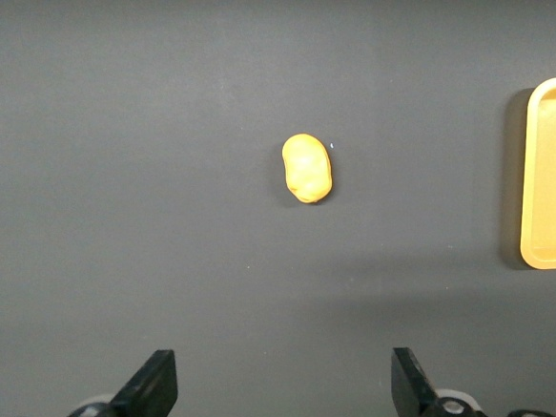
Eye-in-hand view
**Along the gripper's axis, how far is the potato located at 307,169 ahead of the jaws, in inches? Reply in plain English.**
Along where the gripper points, the separation between its tips and the potato located at 307,169 is 13.7 inches.

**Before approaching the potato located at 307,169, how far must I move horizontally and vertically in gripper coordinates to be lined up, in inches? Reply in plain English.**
The in-plane displacement from the gripper axis to the potato located at 307,169 amounts to 0.3 inches right and 4.7 inches up.

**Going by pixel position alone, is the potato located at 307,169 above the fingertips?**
Yes.

